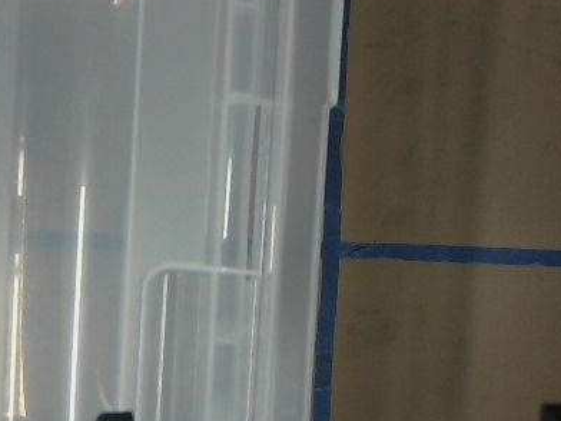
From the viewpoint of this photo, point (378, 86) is 38.3 cm away.
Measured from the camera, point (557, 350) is 40.4 cm away.
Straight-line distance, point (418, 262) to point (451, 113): 9.0 cm.
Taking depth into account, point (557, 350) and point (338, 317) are 13.4 cm apart.
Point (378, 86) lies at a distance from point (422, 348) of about 15.8 cm.
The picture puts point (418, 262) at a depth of 39.6 cm.
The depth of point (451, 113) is 38.5 cm.
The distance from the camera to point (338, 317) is 39.9 cm.
